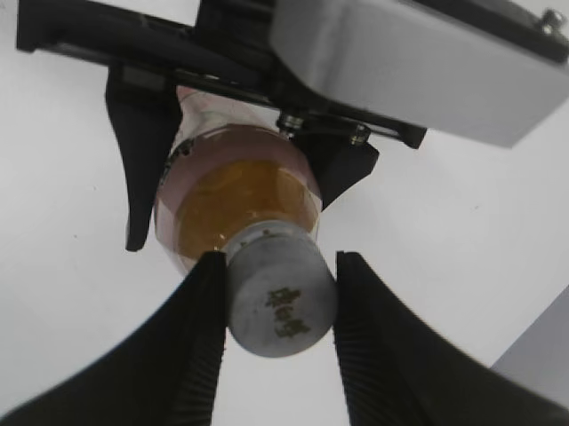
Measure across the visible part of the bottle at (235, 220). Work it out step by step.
Actual size ≈ 6.0 cm
Edge pixels: (157, 234), (320, 207)
Size in pixels = √((320 - 157)² + (234 - 207)²) = 165 px
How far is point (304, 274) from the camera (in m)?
0.11
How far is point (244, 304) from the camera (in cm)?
10.7
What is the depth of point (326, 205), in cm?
19.9
